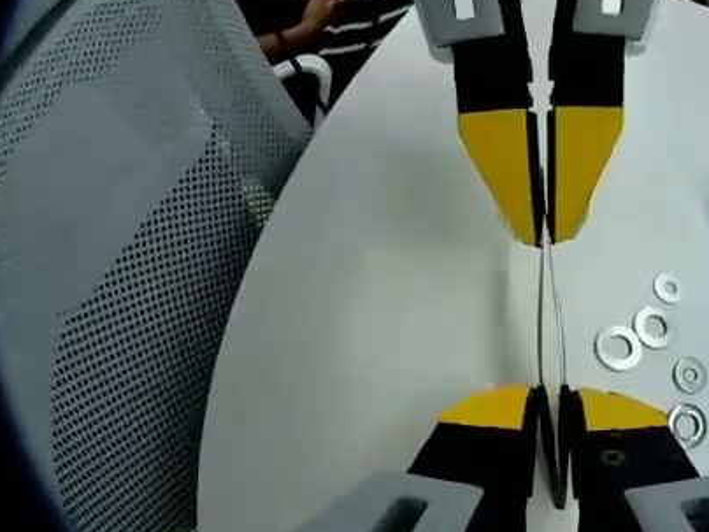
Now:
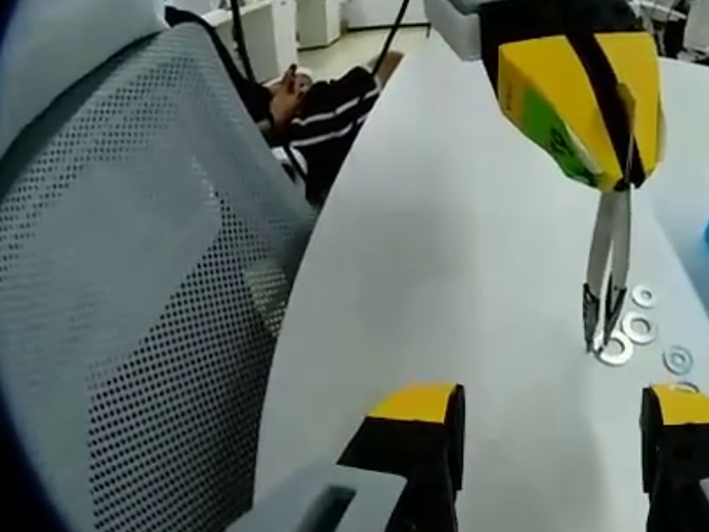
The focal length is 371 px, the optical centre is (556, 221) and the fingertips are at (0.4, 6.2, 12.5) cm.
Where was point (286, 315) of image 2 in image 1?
[258, 246]
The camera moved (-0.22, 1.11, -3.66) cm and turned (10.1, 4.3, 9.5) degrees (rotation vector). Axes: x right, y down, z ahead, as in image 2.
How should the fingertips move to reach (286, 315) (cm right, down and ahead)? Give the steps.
Match in image 1: (258, 246)
Lens distortion: too large to triangulate
Depth by eye: about 14.9 cm
Right of the camera: about -13.8 cm
Down from the camera: about 4.8 cm
From the fingertips = (right, down, depth) - fingertips = (-13.8, 4.8, 14.9) - (0.4, 6.2, 12.5) = (-14.2, -1.4, 2.4) cm
Between the fingers? no
